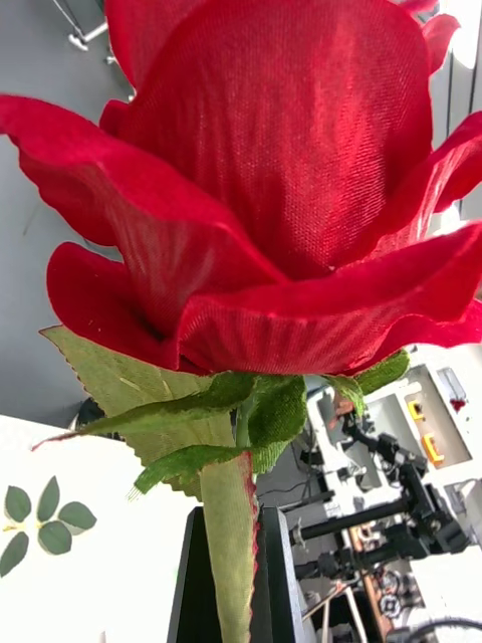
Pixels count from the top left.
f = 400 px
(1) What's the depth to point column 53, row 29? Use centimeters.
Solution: Roughly 290 centimeters from the viewpoint.
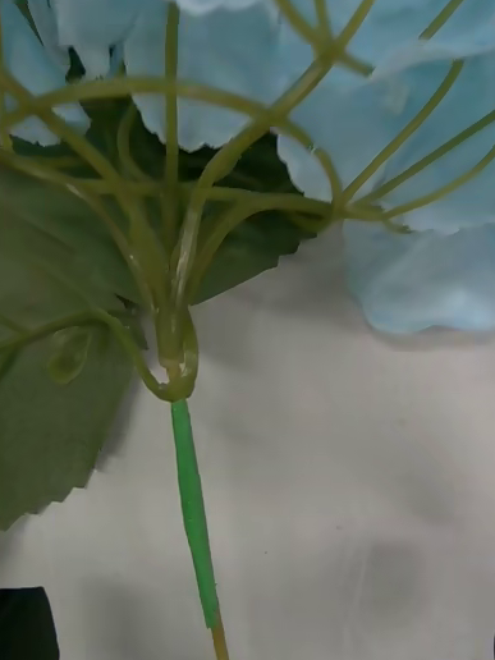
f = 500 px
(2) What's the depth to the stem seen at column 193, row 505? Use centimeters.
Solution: Roughly 9 centimeters from the viewpoint.
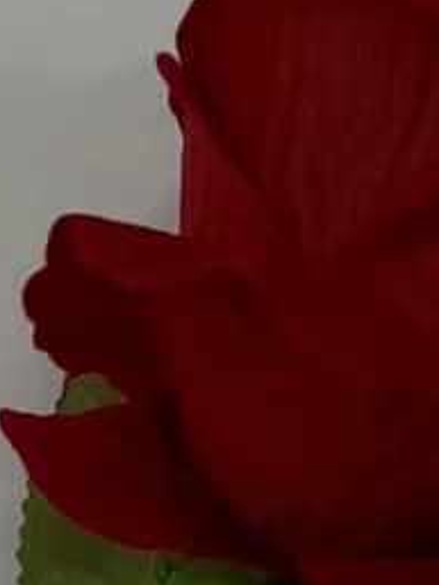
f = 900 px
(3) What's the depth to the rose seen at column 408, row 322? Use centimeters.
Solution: Roughly 7 centimeters from the viewpoint.
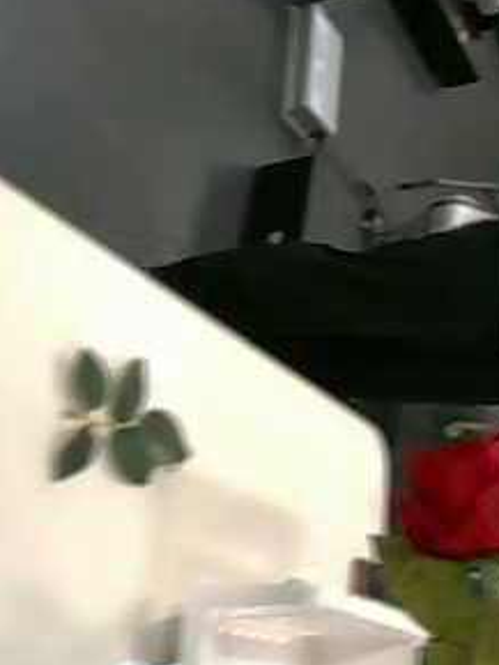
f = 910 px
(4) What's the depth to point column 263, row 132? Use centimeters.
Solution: Roughly 253 centimeters from the viewpoint.
